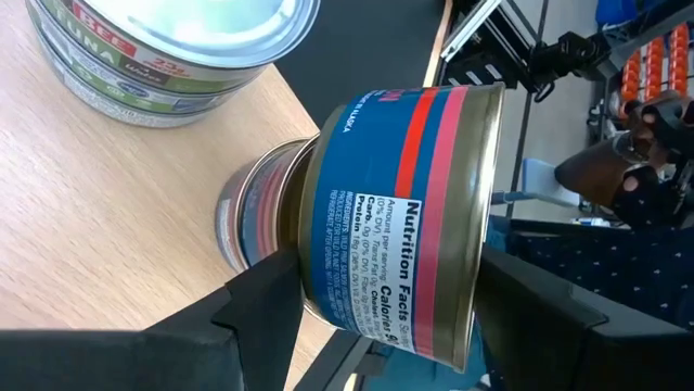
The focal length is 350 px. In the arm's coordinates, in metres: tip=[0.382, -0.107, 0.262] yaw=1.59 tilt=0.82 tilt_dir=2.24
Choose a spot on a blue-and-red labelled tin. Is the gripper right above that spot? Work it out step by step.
Blue-and-red labelled tin: pixel (407, 222)
Spot straight below the gripper: (234, 251)
Offset right in the image ≈ -0.013 m (measured parallel to the ground, though from here the point appears right of the landing spot)
Offset up in the image ≈ 0.011 m
Image right, in the arm's axes = (cos(yaw), sin(yaw)) = (cos(1.59), sin(1.59)) = (-0.019, 1.000)
Image up, in the arm's axes = (-sin(yaw), cos(yaw)) = (-1.000, -0.019)
Move = offset right × image right + offset up × image up = -0.013 × (-0.019, 1.000) + 0.011 × (-1.000, -0.019) = (-0.011, -0.013) m
Goal = tip + move = (0.382, -0.107) + (-0.011, -0.013) = (0.371, -0.120) m
Length of the move = √((-0.011)² + (-0.013)²) = 0.017 m
Lined up (within 0.02 m)? 0.017 < 0.02, so yes
